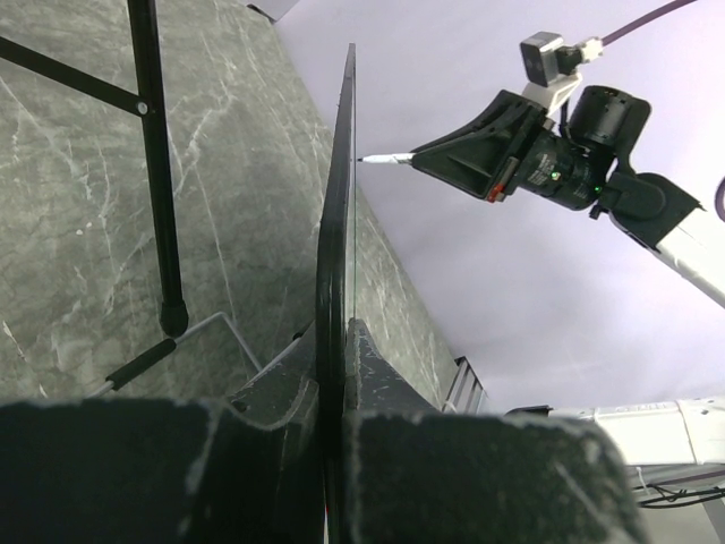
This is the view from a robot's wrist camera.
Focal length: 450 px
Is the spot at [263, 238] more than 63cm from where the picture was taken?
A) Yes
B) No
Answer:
B) No
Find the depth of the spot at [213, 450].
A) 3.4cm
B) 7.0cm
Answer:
A) 3.4cm
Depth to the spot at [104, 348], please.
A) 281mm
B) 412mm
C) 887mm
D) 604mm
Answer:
A) 281mm
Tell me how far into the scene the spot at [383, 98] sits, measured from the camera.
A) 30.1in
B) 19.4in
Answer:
A) 30.1in
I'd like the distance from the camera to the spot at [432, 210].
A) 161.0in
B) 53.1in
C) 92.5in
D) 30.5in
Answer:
D) 30.5in
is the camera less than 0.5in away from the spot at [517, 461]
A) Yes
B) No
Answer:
B) No
